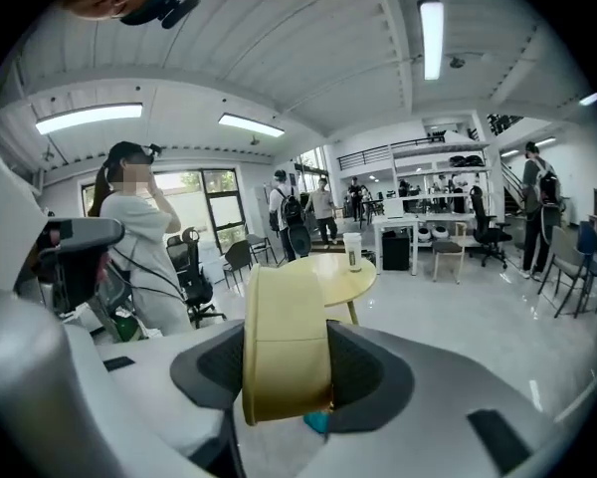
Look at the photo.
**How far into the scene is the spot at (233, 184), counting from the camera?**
roughly 362.5 centimeters

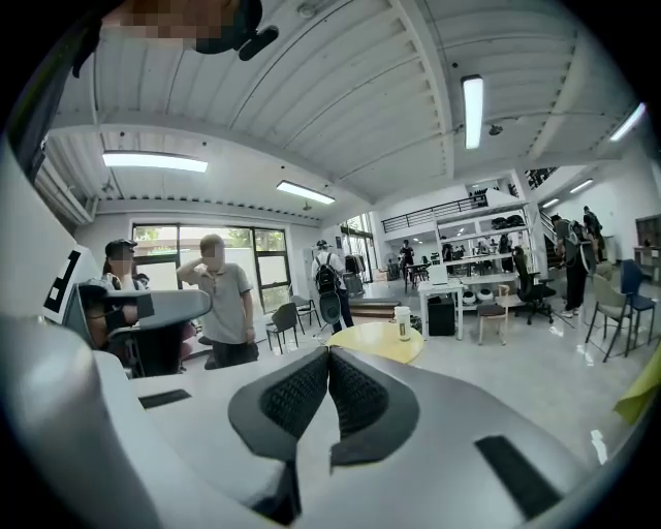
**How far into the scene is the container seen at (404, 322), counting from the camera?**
roughly 76.3 centimeters

